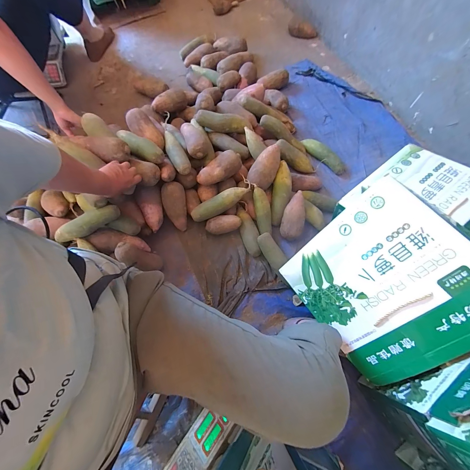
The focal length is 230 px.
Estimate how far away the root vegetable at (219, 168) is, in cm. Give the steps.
Opposite edges: (202, 185), (237, 153)
Physical span ≈ 15.7 cm
Apparent span = √((237 - 202)² + (185 - 153)²) = 47 px
Depth = focal length × physical span / apparent span = 230 × 15.7 / 47 = 76.8 cm
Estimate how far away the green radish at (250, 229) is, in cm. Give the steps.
Opposite edges: (241, 207), (256, 257)
Physical span ≈ 17.9 cm
Apparent span = √((256 - 241)² + (257 - 207)²) = 52 px
Depth = focal length × physical span / apparent span = 230 × 17.9 / 52 = 79.2 cm
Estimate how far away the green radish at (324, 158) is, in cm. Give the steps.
Opposite edges: (303, 139), (346, 171)
Physical span ≈ 20.0 cm
Apparent span = √((346 - 303)² + (171 - 139)²) = 54 px
Depth = focal length × physical span / apparent span = 230 × 20.0 / 54 = 85.2 cm
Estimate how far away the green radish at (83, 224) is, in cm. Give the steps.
Opposite edges: (56, 241), (117, 206)
Physical span ≈ 19.6 cm
Apparent span = √((117 - 56)² + (241 - 206)²) = 70 px
Depth = focal length × physical span / apparent span = 230 × 19.6 / 70 = 64.4 cm
